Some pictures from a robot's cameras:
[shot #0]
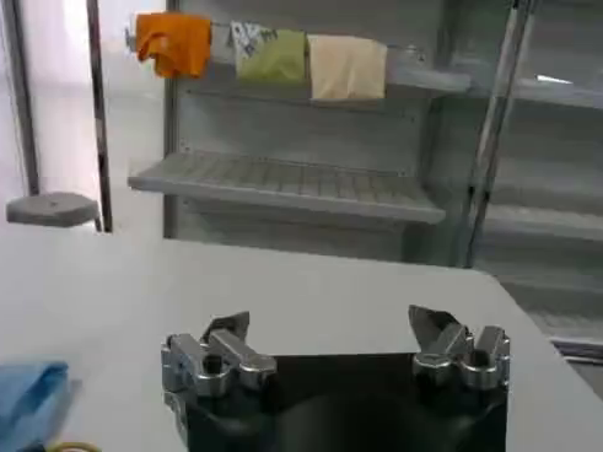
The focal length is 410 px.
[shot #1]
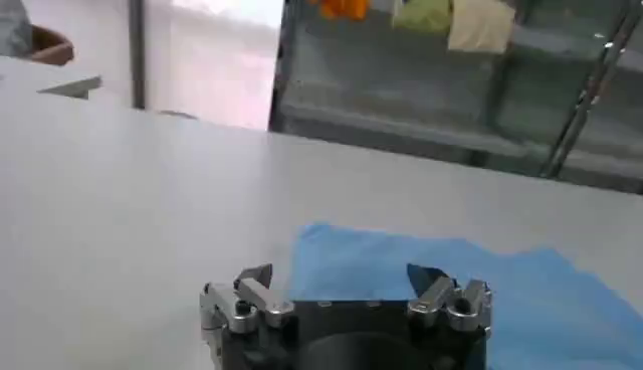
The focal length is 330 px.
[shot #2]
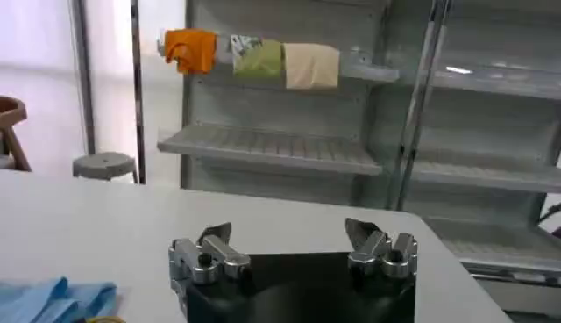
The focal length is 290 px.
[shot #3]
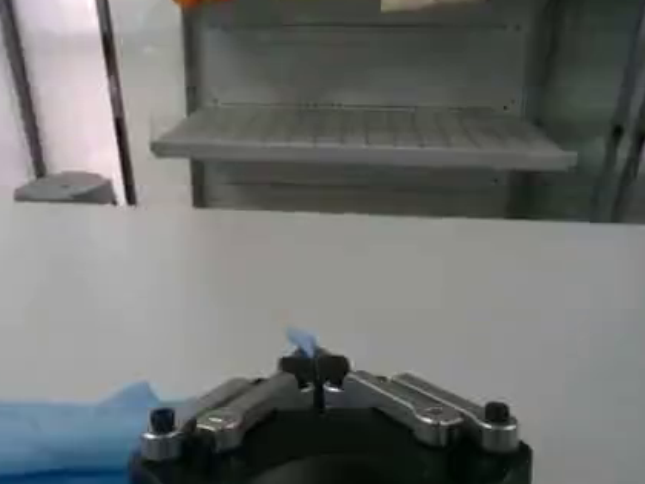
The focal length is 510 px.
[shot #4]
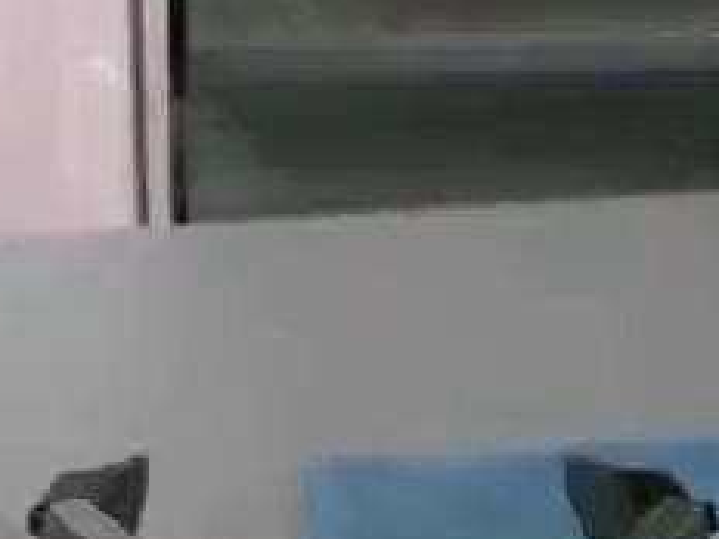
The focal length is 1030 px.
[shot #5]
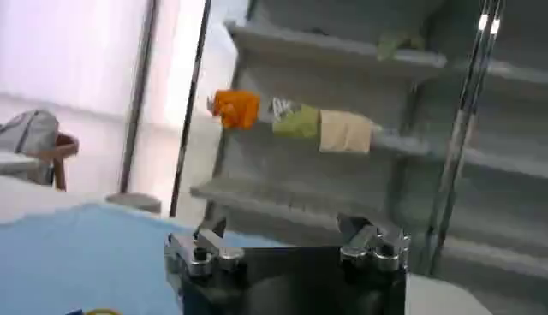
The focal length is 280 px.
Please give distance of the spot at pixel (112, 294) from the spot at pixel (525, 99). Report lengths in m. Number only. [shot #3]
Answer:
1.25
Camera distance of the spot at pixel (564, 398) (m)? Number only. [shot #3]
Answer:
0.31
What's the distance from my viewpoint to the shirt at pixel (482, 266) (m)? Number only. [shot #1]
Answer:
0.33
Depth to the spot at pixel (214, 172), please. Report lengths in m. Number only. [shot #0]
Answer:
1.28
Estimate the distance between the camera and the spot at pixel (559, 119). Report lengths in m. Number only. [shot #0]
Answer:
1.37
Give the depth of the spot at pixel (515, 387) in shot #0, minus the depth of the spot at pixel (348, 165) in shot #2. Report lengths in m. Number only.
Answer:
-0.76
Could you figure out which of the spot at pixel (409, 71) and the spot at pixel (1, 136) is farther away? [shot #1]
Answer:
spot at pixel (409, 71)
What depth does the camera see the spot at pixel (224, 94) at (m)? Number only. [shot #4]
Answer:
1.37
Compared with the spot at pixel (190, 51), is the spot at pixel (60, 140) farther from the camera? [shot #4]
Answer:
Yes
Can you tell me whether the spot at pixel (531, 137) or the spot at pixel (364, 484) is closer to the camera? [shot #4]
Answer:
spot at pixel (364, 484)
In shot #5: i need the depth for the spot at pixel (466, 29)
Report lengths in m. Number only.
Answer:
1.02
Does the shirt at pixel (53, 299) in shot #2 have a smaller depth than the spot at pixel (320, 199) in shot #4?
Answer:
Yes
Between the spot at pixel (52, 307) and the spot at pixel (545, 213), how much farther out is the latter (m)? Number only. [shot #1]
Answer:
0.29
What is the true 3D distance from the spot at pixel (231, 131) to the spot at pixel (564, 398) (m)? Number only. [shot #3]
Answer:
1.01
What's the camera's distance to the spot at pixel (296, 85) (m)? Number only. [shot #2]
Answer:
1.06
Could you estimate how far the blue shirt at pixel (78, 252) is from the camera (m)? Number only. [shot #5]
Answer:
0.39
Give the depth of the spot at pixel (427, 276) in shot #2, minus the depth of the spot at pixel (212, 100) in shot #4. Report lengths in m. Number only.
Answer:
-0.94
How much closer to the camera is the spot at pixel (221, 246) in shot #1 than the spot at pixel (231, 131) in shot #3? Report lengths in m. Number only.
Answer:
0.91
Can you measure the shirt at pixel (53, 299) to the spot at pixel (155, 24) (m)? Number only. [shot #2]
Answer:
1.61
